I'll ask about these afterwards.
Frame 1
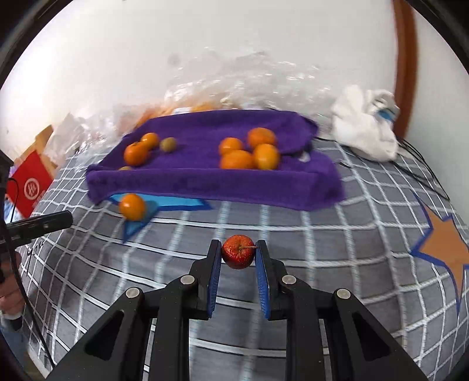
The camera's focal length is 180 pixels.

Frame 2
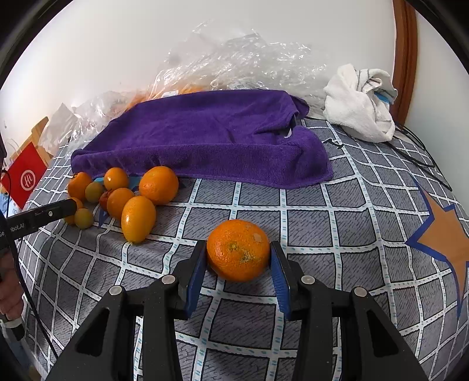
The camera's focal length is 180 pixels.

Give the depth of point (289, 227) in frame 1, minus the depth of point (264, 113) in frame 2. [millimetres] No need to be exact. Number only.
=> -108
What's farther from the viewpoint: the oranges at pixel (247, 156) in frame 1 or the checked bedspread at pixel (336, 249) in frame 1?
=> oranges
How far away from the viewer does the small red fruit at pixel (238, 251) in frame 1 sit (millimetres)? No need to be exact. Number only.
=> 102
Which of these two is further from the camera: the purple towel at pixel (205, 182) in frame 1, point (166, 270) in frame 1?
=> purple towel at pixel (205, 182) in frame 1
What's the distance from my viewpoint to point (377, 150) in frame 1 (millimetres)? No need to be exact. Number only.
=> 217
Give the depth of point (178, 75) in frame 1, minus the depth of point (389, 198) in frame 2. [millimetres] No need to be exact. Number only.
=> 235
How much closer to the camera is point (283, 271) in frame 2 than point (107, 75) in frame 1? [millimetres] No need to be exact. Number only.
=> 300
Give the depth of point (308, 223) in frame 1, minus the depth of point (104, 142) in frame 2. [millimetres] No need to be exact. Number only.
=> -77
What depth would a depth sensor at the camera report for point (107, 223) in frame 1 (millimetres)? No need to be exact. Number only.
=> 187
